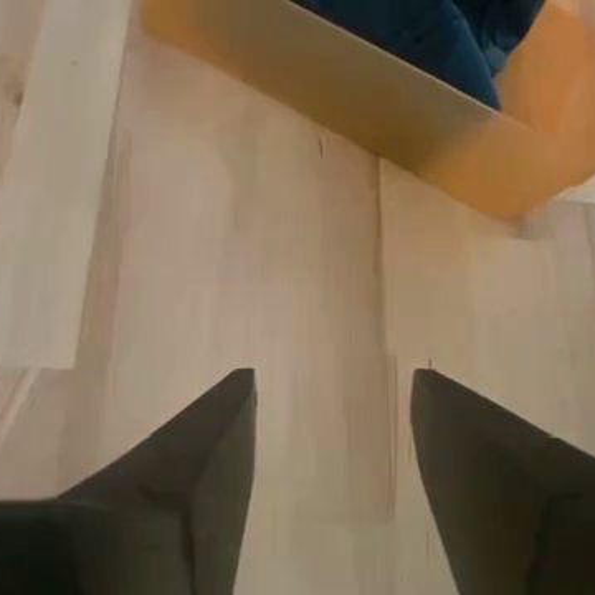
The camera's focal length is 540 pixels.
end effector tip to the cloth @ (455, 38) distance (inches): 7.6
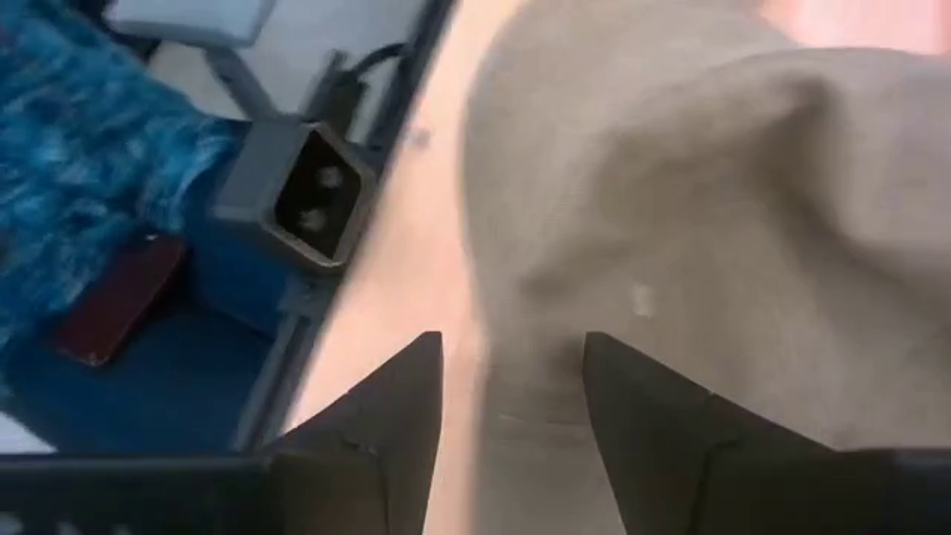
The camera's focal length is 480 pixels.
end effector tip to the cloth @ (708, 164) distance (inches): 2.3
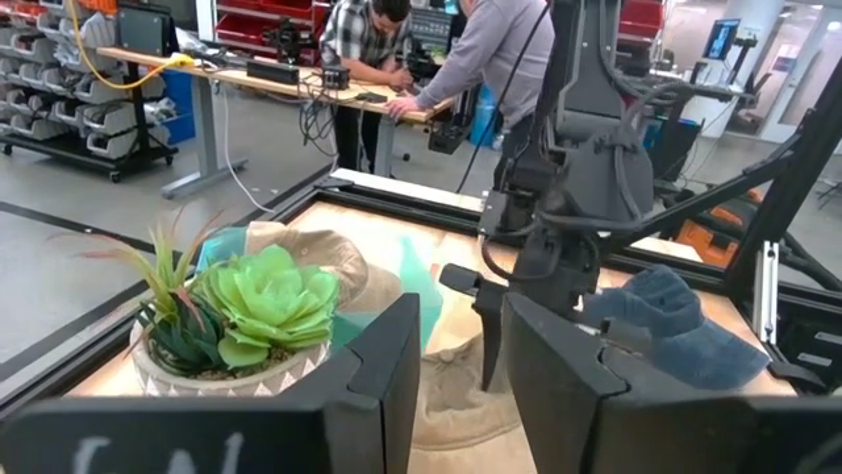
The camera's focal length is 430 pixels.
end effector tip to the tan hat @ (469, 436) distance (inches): 10.5
